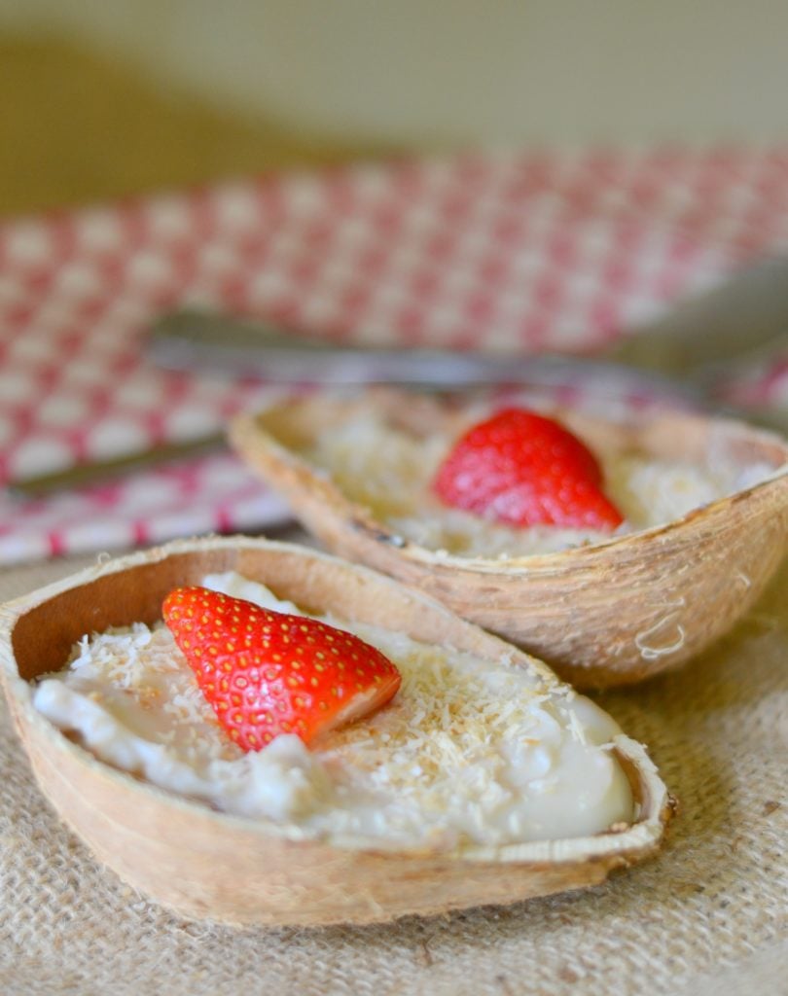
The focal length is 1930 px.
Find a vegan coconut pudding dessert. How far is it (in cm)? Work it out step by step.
Pixel: (338, 728)
Endpoints: (44, 677), (626, 782)
Size in the image = sqrt((626 - 44)^2 + (782 - 677)^2) = 591 px
Physical size: about 8.5 cm
Distance = focal length * physical size / size in the image = 1930 * 8.5 / 591 = 27.8 cm
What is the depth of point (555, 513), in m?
0.329
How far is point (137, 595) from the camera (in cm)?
30.7
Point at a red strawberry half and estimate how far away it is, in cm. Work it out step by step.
Pixel: (276, 668)
Endpoints: (164, 621), (381, 704)
Size in the image = sqrt((381 - 164)^2 + (704 - 621)^2) = 232 px
Physical size: about 3.4 cm
Distance = focal length * physical size / size in the image = 1930 * 3.4 / 232 = 28.3 cm
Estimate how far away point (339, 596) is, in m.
0.314
